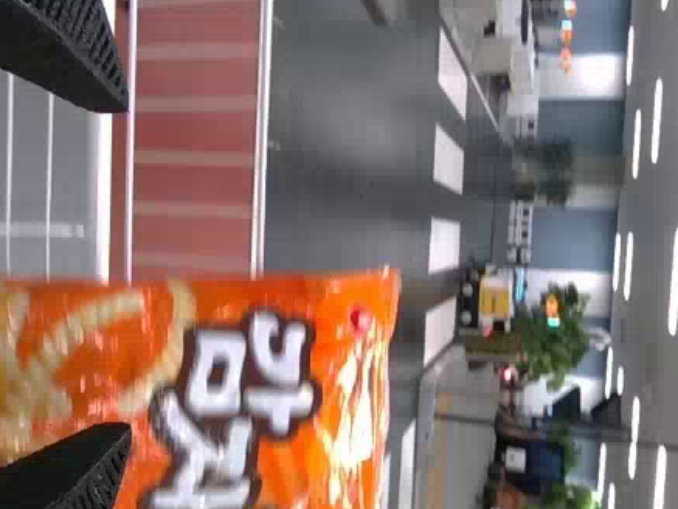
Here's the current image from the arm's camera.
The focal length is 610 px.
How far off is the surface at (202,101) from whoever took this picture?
Approx. 12in
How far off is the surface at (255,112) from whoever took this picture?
Approx. 12in
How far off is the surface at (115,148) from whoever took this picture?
Approx. 13in
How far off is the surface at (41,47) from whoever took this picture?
Approx. 5in
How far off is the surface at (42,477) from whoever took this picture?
Approx. 5in
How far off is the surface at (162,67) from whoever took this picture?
Approx. 13in
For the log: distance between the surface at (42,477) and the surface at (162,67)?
Approx. 10in
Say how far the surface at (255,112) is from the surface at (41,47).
Approx. 7in
